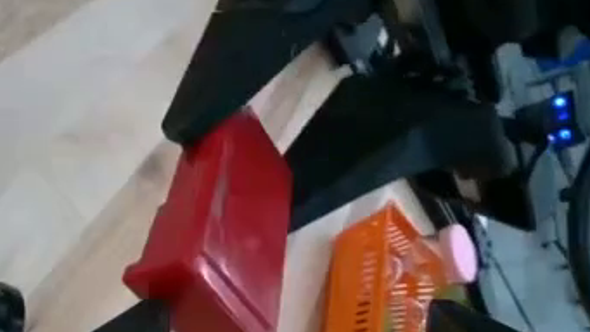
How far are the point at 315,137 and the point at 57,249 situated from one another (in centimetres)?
15.9

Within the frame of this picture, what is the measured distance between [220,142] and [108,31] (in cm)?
24.2

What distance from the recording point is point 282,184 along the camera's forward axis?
14.6 centimetres

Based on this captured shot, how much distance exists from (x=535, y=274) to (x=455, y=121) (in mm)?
3984

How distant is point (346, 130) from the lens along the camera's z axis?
0.561ft

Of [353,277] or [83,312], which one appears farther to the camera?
[353,277]

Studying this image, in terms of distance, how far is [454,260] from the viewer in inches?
18.34

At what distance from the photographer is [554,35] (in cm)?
16.6

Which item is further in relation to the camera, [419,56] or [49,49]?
[49,49]

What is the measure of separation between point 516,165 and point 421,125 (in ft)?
0.119

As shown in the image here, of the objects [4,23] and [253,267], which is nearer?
[253,267]

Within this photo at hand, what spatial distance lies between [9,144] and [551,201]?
0.766 feet

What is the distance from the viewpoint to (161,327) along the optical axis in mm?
92

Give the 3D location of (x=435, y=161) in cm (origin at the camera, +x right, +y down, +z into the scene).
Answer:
(4.0, -0.1, 16.8)

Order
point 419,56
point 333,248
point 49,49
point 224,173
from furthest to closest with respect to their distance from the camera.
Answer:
point 333,248 > point 49,49 > point 419,56 > point 224,173

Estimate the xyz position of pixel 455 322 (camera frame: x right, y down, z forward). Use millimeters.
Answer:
(27, 26, 94)

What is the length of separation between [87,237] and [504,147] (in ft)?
0.672

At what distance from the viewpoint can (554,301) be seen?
12.755ft

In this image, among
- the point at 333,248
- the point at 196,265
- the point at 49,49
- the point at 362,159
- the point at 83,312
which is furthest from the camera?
the point at 333,248

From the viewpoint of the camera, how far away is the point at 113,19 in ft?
1.123

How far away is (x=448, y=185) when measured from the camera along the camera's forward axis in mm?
229

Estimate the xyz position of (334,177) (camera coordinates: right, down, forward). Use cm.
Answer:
(1.1, 0.3, 15.5)

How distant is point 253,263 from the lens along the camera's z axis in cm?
11.8
